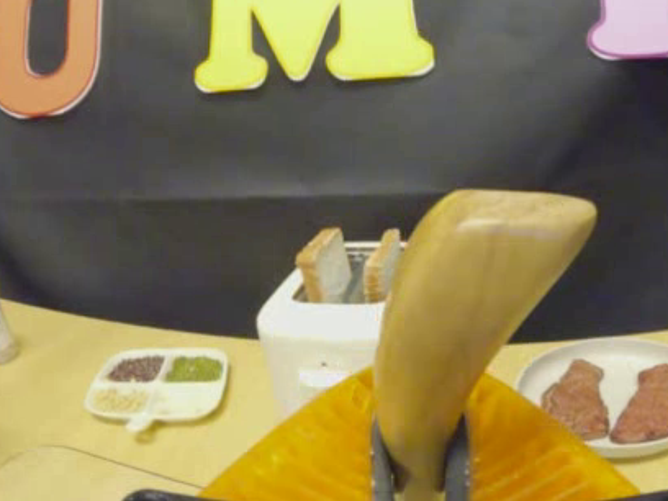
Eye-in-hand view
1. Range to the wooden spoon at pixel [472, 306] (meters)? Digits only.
0.091
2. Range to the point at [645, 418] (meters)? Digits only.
0.392
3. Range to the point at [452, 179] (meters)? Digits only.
0.674
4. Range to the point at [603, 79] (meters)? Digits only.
0.581
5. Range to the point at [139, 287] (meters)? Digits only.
0.837
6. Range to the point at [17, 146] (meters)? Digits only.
0.761
